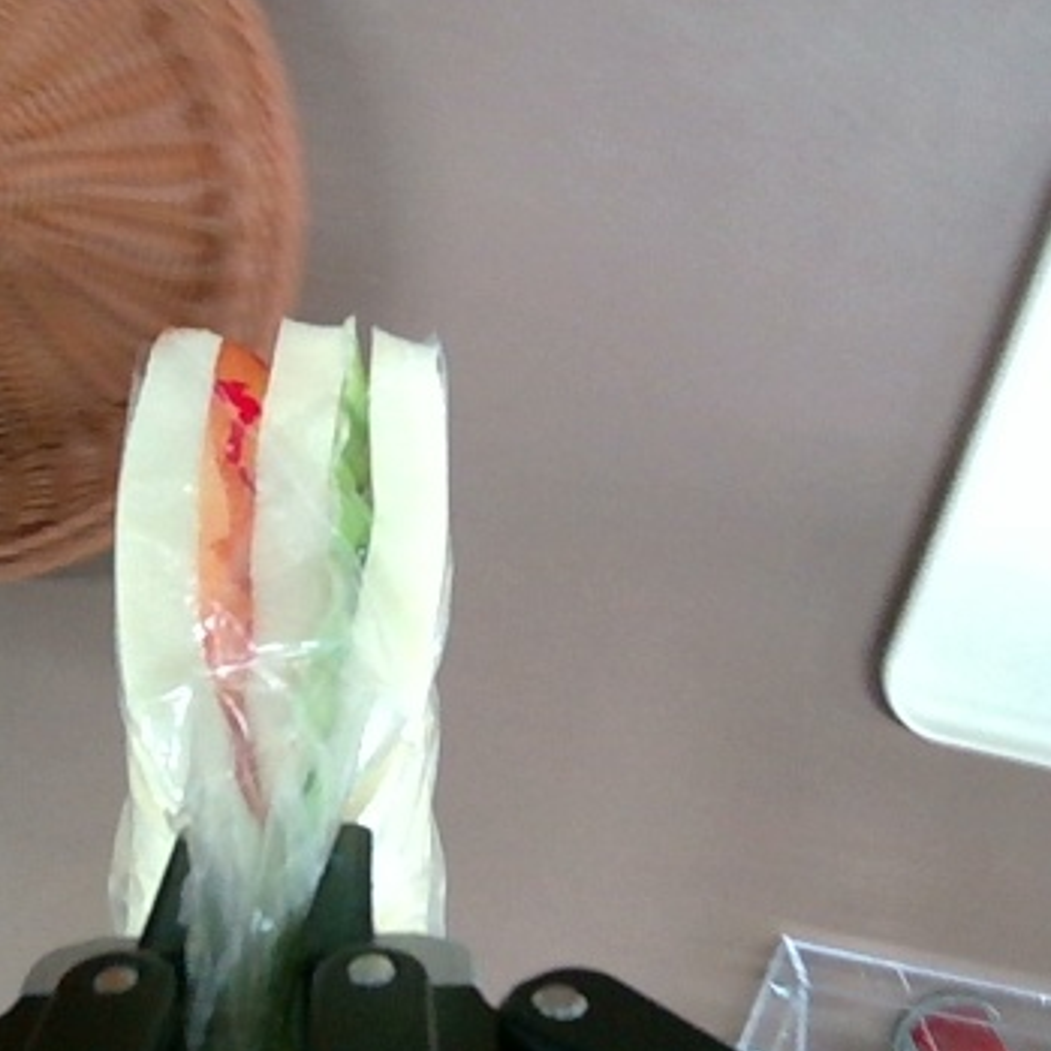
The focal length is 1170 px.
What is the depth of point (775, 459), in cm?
48.3
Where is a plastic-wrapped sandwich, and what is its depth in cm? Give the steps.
Pixel: (284, 483)
Edge pixels: (132, 754), (436, 757)
Apparent size = sqrt((436 - 132)^2 + (757 - 754)^2) = 304 px
Real size ≈ 3.7 cm
Depth = focal length * real size / apparent size = 1170 * 3.7 / 304 = 14.2 cm
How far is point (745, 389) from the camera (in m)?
0.475
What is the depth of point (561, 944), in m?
0.561
